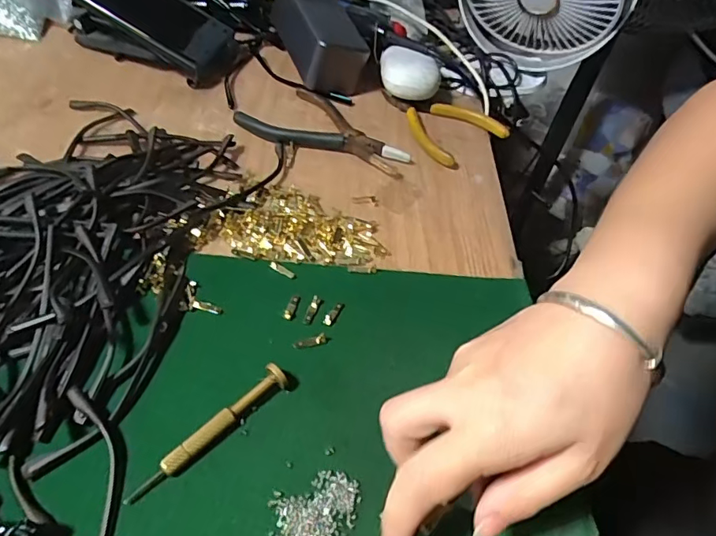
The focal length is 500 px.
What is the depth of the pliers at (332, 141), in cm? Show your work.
Opposite edges: (235, 109), (402, 158)
True span across the line of sight ≈ 15.2 cm
Span in pixels = √((402 - 235)² + (158 - 109)²) = 174 px
Distance = focal length · true span / span in pixels = 500 · 15.2 / 174 = 43.7 cm
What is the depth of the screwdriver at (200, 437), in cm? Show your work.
Opposite edges: (132, 504), (282, 370)
True span across the line of sight ≈ 10.4 cm
Span in pixels = √((282 - 132)² + (504 - 370)²) = 201 px
Distance = focal length · true span / span in pixels = 500 · 10.4 / 201 = 25.9 cm
